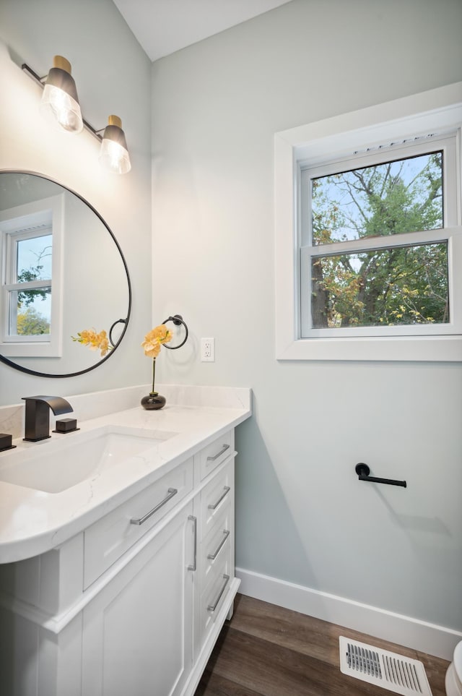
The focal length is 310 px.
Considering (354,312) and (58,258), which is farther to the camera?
(354,312)

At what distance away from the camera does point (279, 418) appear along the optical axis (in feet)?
4.65

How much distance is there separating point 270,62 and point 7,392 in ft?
5.94

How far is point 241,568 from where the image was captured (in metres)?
1.48

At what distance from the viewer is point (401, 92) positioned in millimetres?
1228

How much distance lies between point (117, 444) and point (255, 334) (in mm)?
756

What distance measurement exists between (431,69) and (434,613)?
6.88 feet

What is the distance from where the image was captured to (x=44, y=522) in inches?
19.4

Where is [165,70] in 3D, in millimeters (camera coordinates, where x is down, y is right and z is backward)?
(-1539, -363, -1694)

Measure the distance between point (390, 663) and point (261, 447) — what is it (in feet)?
2.90

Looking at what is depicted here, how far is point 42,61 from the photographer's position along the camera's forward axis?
1.08m

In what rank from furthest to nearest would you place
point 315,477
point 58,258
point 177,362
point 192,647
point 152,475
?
point 177,362 > point 315,477 > point 58,258 > point 192,647 > point 152,475

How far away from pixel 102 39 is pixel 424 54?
4.50 ft

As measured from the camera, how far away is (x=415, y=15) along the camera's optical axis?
1205 mm

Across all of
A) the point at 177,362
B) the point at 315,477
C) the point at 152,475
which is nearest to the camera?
the point at 152,475

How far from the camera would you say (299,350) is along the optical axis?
1.36 metres

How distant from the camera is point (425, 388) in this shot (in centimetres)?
120

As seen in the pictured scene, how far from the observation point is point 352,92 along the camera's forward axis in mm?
1303

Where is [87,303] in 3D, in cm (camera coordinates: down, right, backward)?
(-19, -59, -127)

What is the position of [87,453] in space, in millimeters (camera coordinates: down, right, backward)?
(359, -488, -1038)

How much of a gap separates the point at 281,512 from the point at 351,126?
1.71 m

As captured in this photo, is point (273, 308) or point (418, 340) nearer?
point (418, 340)

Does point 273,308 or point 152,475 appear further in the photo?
point 273,308
